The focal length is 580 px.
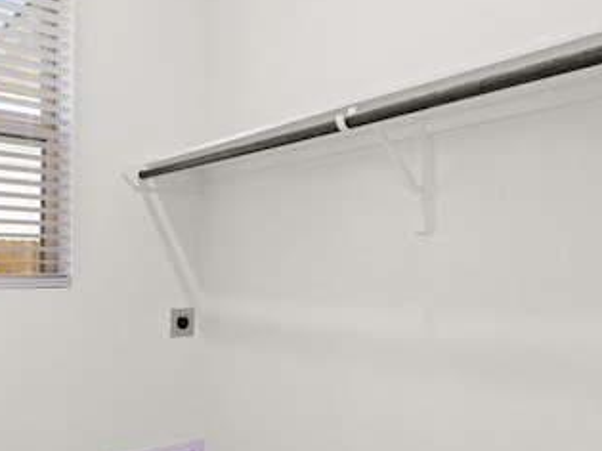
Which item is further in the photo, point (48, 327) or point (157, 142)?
point (157, 142)

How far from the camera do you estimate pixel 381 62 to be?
1685mm

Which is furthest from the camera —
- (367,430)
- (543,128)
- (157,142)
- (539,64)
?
(157,142)

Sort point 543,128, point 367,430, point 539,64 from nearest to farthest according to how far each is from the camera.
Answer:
point 539,64 < point 543,128 < point 367,430

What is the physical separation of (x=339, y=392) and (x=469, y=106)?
0.86 meters

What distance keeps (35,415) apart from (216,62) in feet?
4.63

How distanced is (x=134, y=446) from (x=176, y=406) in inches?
8.2

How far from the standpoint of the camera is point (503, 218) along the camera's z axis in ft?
4.63

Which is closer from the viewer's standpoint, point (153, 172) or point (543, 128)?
point (543, 128)

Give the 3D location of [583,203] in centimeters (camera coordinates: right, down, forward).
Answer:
(57, -4, 130)

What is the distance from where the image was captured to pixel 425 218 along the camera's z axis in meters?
1.54

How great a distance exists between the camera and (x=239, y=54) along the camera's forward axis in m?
2.12

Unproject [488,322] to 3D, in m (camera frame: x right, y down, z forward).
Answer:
(0.43, 0.23, 1.42)

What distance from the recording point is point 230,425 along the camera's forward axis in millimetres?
2058

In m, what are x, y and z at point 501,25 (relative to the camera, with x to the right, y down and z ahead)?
(0.45, -0.46, 1.45)

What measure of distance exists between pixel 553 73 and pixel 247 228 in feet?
3.78

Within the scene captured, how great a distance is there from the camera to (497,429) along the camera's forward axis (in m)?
1.39

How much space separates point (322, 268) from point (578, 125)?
0.77m

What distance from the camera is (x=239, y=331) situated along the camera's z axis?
204 cm

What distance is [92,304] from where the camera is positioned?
6.13ft

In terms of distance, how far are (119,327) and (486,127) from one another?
4.25ft

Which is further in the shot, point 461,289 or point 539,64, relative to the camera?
point 461,289

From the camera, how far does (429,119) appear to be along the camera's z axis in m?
1.54
